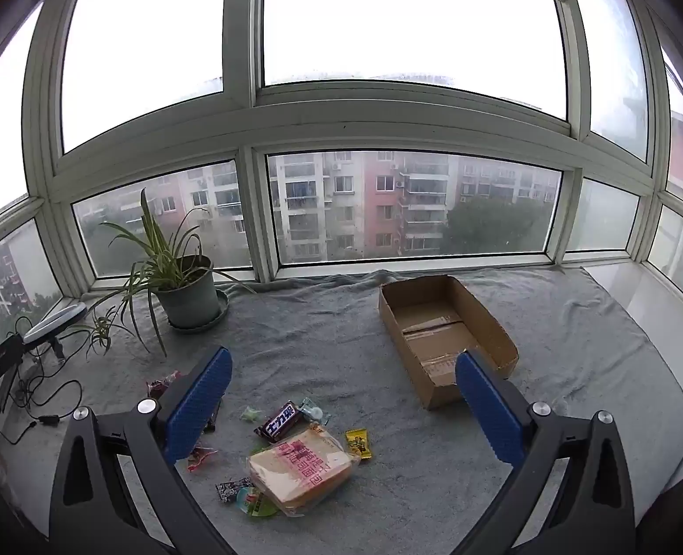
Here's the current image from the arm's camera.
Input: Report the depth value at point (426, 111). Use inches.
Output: about 17.1 in
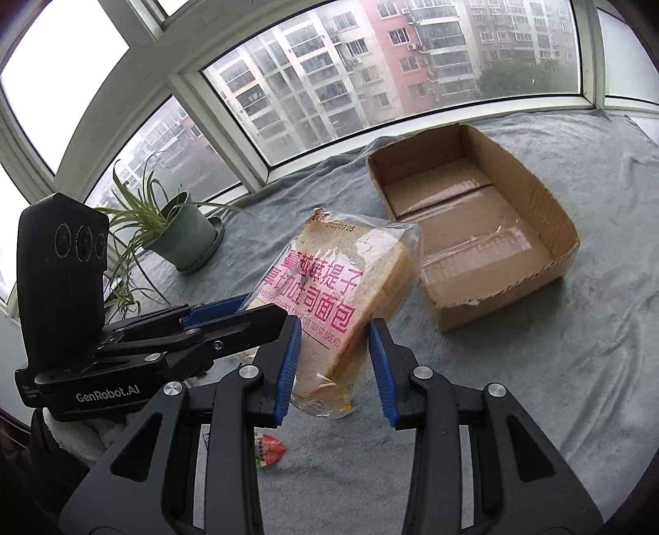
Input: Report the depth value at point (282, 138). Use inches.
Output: about 18.9 in
